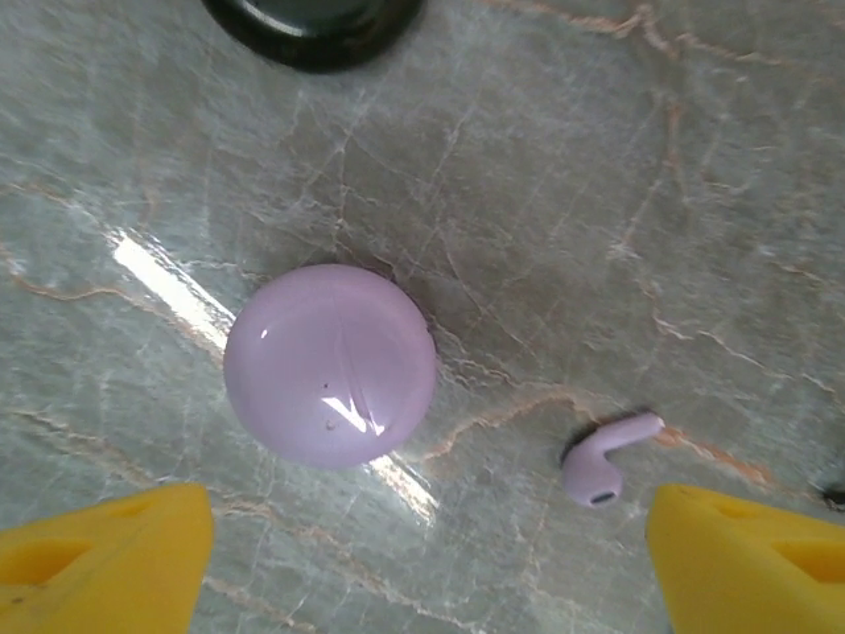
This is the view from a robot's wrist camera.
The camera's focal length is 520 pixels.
Question: If this photo were rotated a full 360 degrees, would the lilac earbud at [590, 478] end up to the right or left of the lilac puck?
Answer: Right.

Question: To stop the lilac earbud at [590, 478] from being pushed sideways into the lilac puck, which side of the lilac earbud at [590, 478] should a stopper go on, left or right, as the camera sees it?
Answer: Left.

